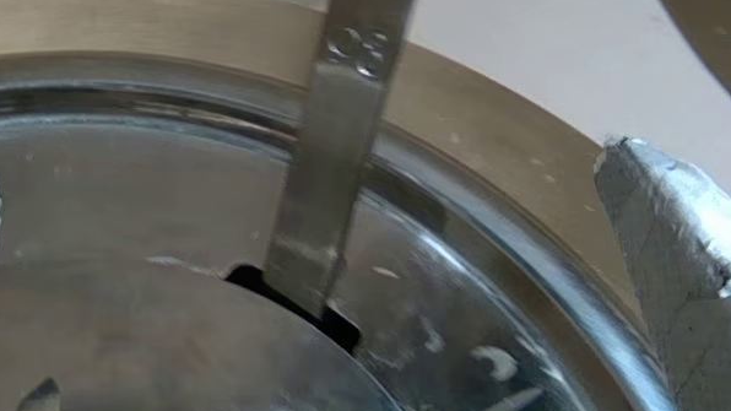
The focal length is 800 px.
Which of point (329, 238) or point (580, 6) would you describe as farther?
point (580, 6)

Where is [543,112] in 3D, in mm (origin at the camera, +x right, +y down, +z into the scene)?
(42, -23, 202)

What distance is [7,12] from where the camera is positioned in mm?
188

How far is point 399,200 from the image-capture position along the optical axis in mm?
177

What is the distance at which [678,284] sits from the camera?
0.111m

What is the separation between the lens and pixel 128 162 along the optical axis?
171 millimetres

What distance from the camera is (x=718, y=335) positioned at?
0.335ft

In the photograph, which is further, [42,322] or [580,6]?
[580,6]

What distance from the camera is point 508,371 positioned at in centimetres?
16.0

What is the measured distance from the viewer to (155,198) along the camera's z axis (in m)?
0.168

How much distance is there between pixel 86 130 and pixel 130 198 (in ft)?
0.070

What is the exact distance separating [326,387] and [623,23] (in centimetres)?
14.6

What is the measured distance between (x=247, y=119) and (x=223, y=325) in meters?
0.052

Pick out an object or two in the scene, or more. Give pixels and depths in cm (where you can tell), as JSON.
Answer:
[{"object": "ladle handle", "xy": [377, 5]}, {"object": "lid", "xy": [133, 374], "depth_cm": 14.4}]

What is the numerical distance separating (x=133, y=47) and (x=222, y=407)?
9.3 cm

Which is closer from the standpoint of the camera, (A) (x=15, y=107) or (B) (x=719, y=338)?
(B) (x=719, y=338)

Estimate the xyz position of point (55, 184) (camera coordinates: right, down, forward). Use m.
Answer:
(-0.067, -0.005, 0.164)

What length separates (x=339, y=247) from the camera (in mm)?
168
